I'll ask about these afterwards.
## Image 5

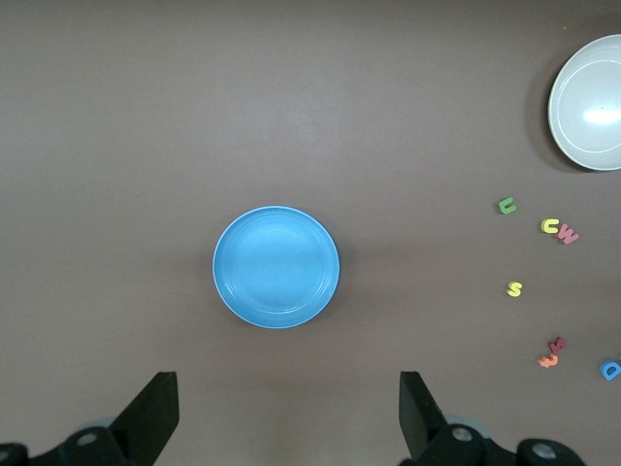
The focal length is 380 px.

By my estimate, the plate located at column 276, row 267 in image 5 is 609 mm from the camera.
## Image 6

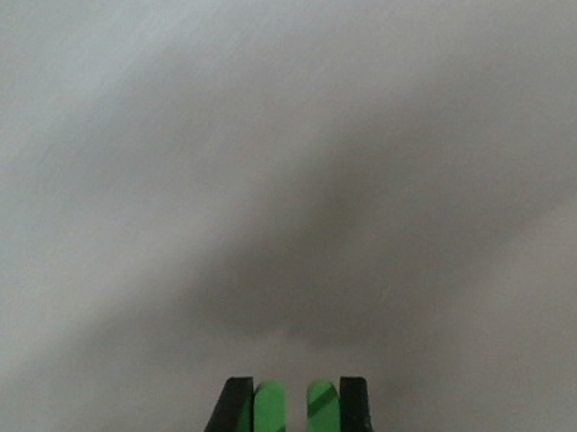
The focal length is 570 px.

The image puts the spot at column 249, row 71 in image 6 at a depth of 194 mm.
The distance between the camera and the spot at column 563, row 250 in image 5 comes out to 625 mm.
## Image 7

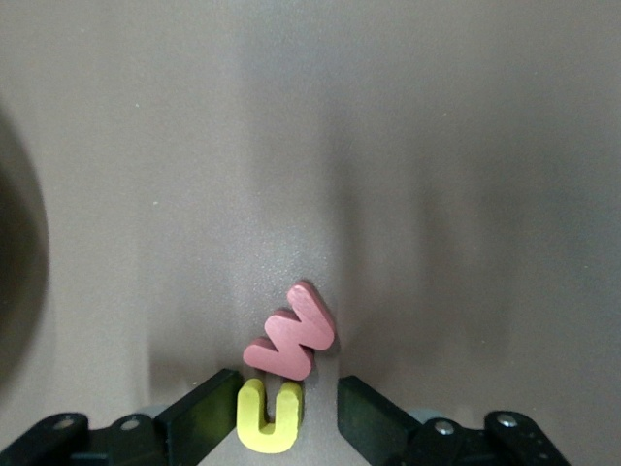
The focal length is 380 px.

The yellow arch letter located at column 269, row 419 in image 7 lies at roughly 142 mm from the camera.
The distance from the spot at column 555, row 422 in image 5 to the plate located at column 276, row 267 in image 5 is 584 mm.
